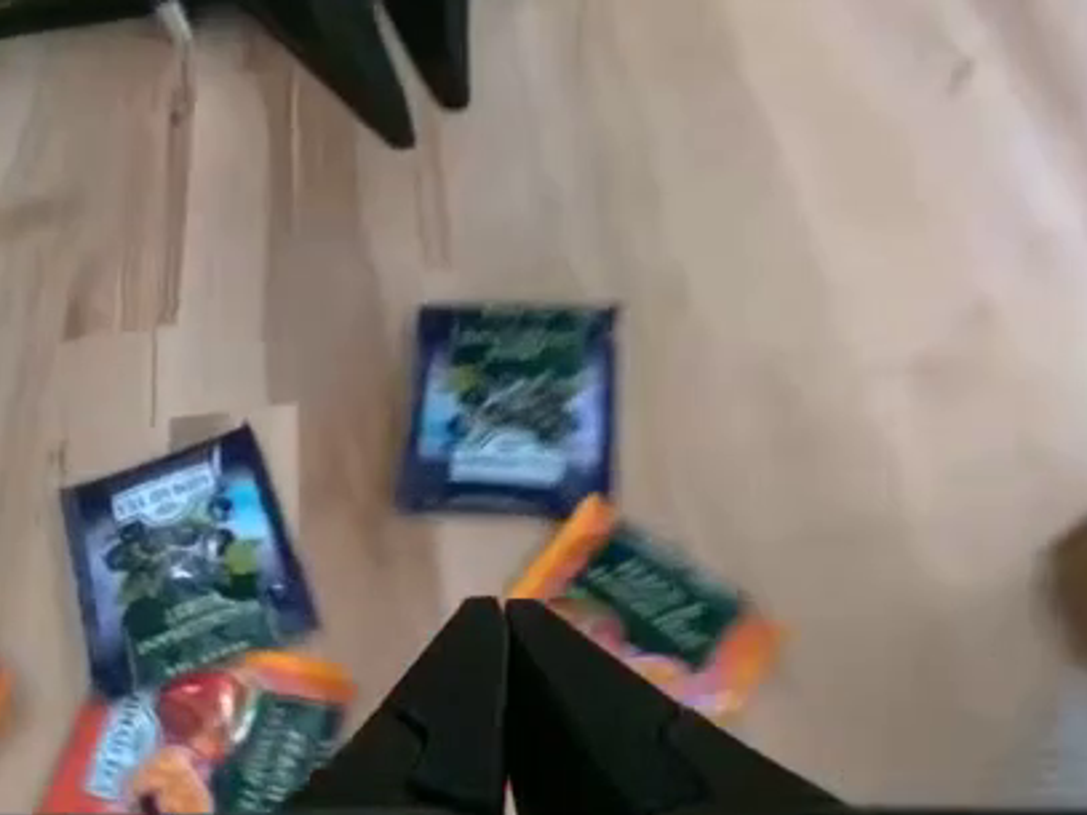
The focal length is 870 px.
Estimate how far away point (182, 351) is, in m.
0.301
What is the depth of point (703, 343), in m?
0.278
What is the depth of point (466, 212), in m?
0.315
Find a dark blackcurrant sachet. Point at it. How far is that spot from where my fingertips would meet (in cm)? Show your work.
Where the fingertips would meet: pixel (516, 630), depth ≈ 10.9 cm
Dark blackcurrant sachet: pixel (508, 444), depth ≈ 26.6 cm
Ahead = object depth - fingertip depth = 26.6 - 10.9 = 15.7 cm
Right of the fingertips ≈ 1.3 cm
Down from the fingertips ≈ -3.0 cm
Total distance = √(ahead² + right² + down²) = √(15.7² + 1.3² + (-3.0)²) = 16.0 cm
